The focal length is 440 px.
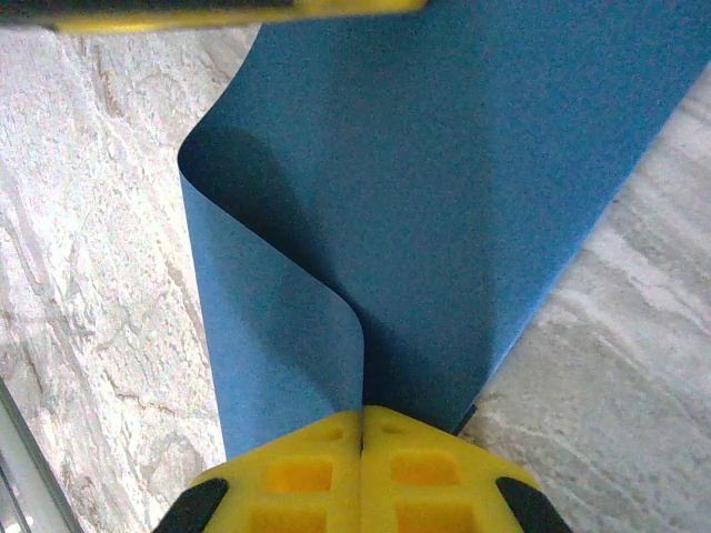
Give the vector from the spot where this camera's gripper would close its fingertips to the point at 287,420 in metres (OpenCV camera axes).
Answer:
(-0.018, 0.003, 0.014)

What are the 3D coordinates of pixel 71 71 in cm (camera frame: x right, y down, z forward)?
(-11.6, -8.0, 17.5)

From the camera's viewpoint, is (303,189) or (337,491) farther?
(303,189)

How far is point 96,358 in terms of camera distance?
17.1 centimetres

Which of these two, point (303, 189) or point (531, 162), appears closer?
point (531, 162)

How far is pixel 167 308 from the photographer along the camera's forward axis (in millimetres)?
141

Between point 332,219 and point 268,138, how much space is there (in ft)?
0.095

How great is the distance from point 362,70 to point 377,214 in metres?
0.030

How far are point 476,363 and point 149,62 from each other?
13.9 centimetres

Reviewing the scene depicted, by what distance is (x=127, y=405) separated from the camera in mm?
158

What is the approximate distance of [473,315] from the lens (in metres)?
0.080

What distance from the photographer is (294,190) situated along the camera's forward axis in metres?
0.103

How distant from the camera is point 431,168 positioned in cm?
8.3

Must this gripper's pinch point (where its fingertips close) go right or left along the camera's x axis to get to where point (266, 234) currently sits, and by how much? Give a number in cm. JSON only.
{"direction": "left", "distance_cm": 2.4}

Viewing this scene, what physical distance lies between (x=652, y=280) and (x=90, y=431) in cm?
20.0

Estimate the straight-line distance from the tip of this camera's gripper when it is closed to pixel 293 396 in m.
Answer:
0.021

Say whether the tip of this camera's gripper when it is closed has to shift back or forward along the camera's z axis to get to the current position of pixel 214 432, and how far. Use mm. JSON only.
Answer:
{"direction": "forward", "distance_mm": 35}

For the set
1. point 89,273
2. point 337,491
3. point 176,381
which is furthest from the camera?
point 89,273

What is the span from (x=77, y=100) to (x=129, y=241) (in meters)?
0.069

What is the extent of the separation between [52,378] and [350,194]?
7.20 inches

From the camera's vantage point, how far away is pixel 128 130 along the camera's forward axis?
15.1 cm

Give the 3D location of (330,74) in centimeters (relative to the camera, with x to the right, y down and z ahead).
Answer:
(-0.6, -4.2, 9.5)

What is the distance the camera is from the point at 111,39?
0.510ft

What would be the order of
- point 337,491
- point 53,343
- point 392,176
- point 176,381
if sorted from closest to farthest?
point 337,491, point 392,176, point 176,381, point 53,343

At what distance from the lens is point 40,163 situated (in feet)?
0.641

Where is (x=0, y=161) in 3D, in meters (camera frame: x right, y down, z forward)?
(-0.186, -0.055, 0.224)

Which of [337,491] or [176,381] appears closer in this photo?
[337,491]
